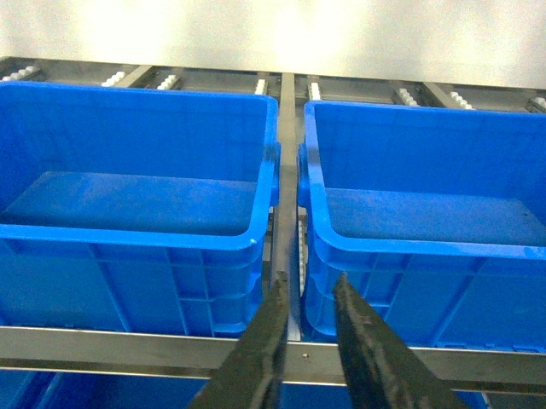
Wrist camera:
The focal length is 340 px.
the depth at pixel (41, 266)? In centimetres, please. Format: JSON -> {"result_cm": 29.9}
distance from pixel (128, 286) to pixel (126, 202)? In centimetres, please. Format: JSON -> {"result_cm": 27.8}
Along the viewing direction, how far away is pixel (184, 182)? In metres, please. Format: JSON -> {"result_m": 0.597}
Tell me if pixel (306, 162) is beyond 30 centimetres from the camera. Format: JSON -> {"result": true}
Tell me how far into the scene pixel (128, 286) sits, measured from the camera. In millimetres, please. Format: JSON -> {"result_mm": 315}
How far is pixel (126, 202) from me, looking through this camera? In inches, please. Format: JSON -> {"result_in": 21.9}
